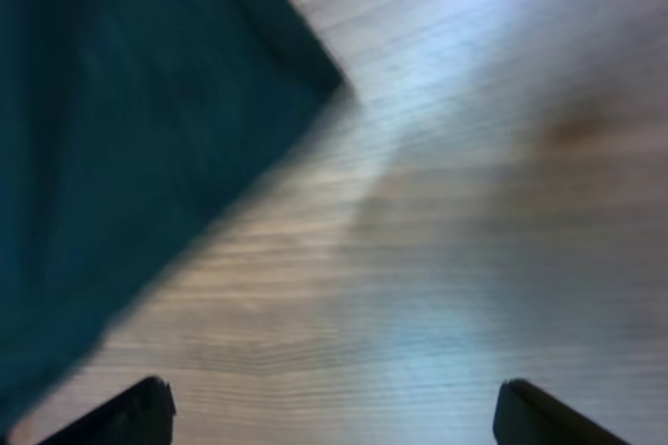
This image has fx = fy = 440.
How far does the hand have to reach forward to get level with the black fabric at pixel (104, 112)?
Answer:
12.6 cm.
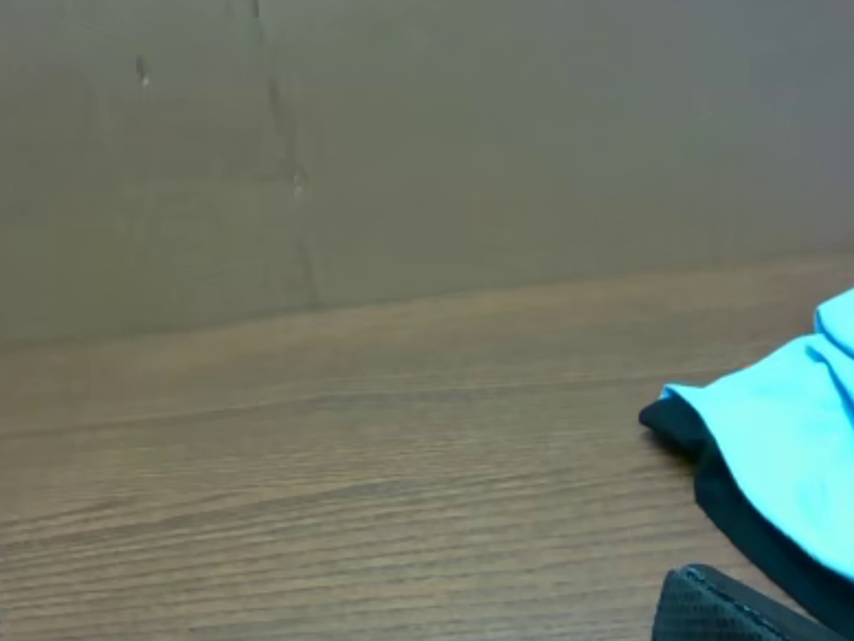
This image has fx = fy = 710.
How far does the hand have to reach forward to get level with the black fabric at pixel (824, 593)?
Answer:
14.8 cm.
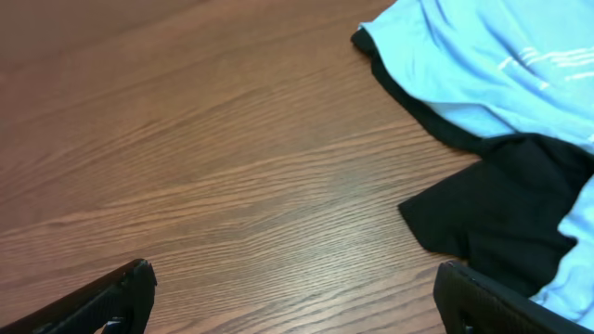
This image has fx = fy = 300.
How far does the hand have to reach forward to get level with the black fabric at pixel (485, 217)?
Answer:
17.2 cm.
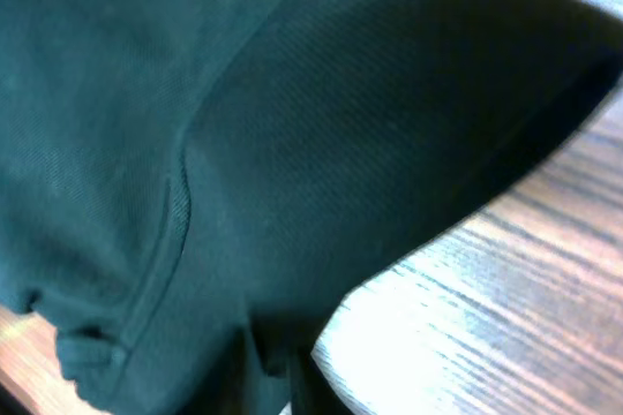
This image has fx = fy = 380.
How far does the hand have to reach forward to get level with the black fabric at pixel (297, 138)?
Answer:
3.9 cm.
